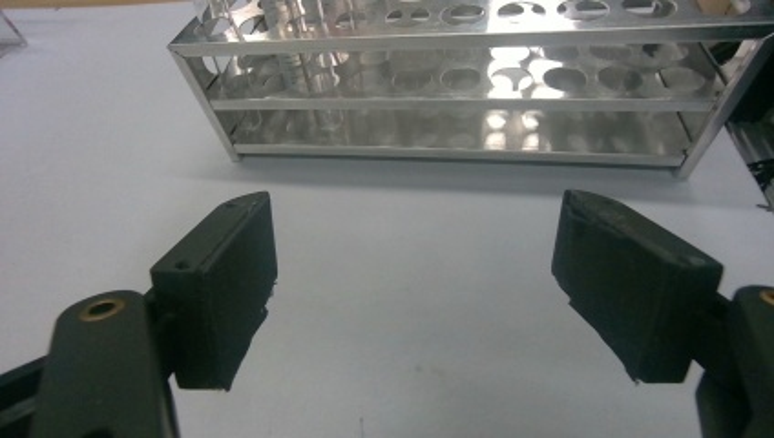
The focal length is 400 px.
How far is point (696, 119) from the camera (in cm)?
16.7
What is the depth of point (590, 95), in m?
0.166
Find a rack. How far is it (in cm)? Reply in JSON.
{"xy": [495, 81], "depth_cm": 17.6}
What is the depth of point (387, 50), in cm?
16.7
